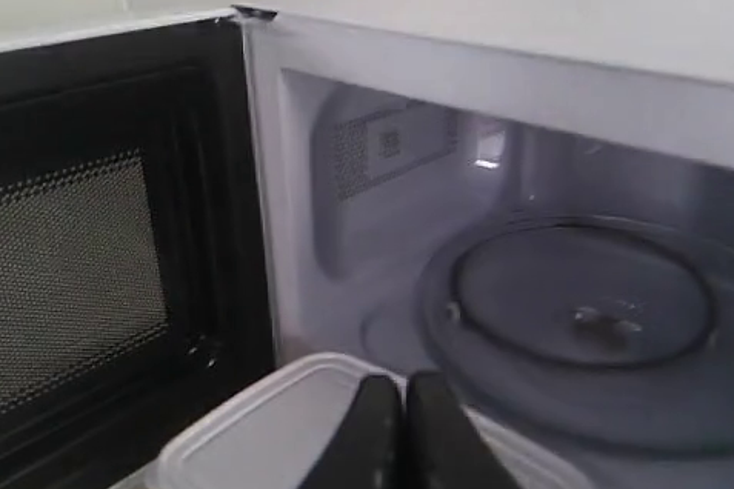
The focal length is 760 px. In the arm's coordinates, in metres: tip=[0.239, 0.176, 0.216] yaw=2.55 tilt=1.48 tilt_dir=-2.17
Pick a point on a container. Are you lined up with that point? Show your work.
Container: pixel (245, 457)
Where the gripper would land if lowered vertically: below the picture
Offset right in the picture ~ -0.068 m
Offset up in the picture ~ 0.183 m
Picture right, in the arm's axes = (cos(yaw), sin(yaw)) = (cos(2.55), sin(2.55)) = (-0.830, 0.558)
Picture up, in the arm's axes = (-sin(yaw), cos(yaw)) = (-0.558, -0.830)
Move = offset right * picture right + offset up * picture up = -0.068 * (-0.830, 0.558) + 0.183 * (-0.558, -0.830) = (-0.046, -0.190) m
New position = tip + move = (0.239, 0.176) + (-0.046, -0.190) = (0.193, -0.014) m
Length of the move = sqrt((-0.046)**2 + (-0.190)**2) = 0.195 m
Lined up (within 0.02 m)? 0.195 >= 0.02, so no
